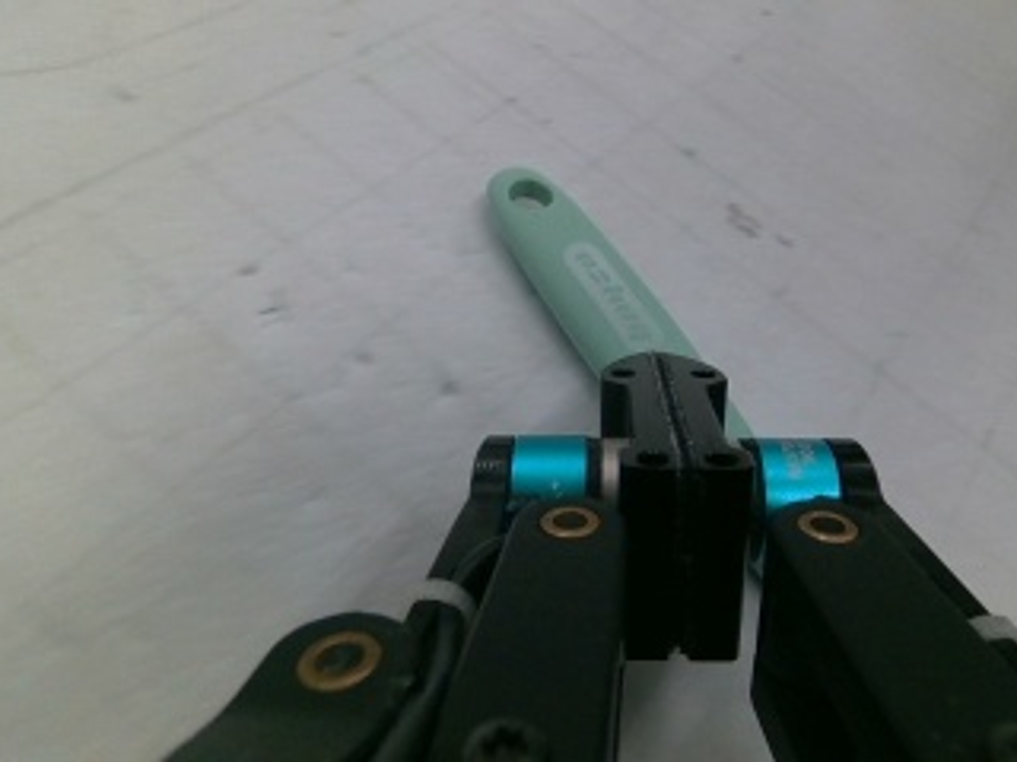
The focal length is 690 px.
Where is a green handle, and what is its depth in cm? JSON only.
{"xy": [611, 315], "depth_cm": 10.3}
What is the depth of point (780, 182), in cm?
15.8
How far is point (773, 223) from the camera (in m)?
0.15
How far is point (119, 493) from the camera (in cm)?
9.5
